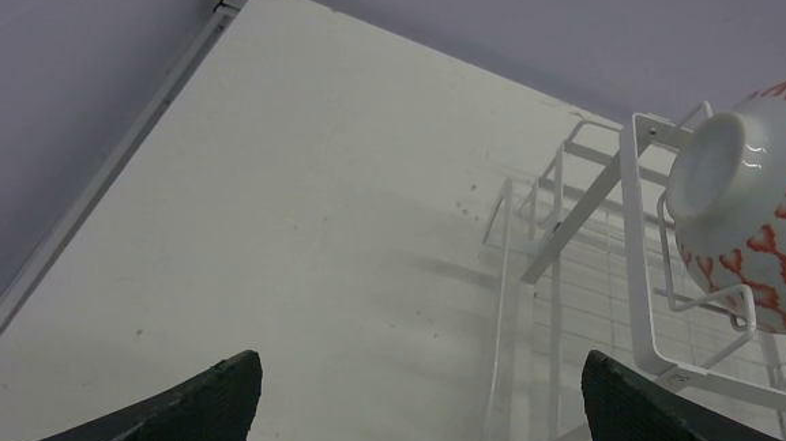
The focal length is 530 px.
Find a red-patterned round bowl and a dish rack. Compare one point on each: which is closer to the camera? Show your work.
Red-patterned round bowl: at (770, 181), depth ≈ 20.4 cm
Dish rack: at (594, 276), depth ≈ 55.9 cm
Comparison: 20.4 < 55.9
Answer: red-patterned round bowl
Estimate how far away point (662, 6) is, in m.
0.594
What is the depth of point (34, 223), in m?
0.432
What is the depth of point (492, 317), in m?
0.498
